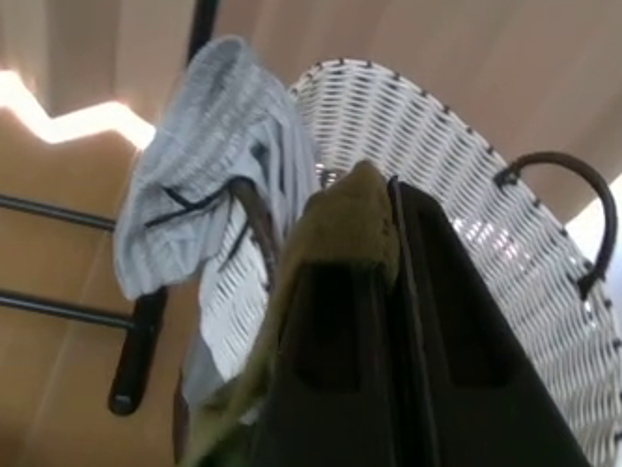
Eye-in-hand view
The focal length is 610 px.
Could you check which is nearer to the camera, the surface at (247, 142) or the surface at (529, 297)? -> the surface at (247, 142)
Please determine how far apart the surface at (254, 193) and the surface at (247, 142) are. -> about 3.4 cm
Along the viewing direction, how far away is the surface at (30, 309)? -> about 80.0 cm
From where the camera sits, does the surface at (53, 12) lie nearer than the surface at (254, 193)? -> no
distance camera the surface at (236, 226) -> about 41.7 cm
